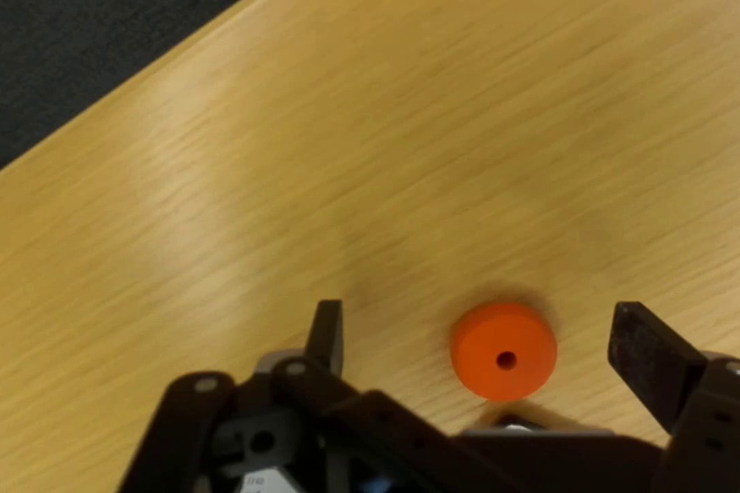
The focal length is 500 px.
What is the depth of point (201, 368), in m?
0.19
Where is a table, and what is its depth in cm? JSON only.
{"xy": [355, 172], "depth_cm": 16.5}
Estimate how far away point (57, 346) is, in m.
0.19
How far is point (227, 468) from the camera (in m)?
0.11
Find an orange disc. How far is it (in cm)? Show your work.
Position in the image: (501, 339)
Edges: (450, 354), (557, 348)
Span in the image = sqrt((557 - 450)**2 + (354 - 348)**2) = 107 px
Physical span ~ 3.7 cm
Distance = focal length * physical span / span in the image = 500 * 3.7 / 107 = 17.3 cm
